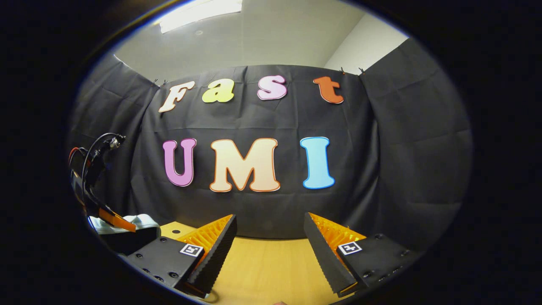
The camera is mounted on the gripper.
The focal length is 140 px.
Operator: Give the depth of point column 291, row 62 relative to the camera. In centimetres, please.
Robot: roughly 189.3 centimetres
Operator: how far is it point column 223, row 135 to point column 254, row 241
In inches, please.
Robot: roughly 27.6 inches
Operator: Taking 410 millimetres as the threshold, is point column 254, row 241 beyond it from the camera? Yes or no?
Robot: yes
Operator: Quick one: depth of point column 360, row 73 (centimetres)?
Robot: roughly 88.8 centimetres
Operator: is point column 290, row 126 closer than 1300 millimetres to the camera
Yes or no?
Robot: yes
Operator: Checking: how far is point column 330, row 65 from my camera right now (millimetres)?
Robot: roughly 1677 millimetres
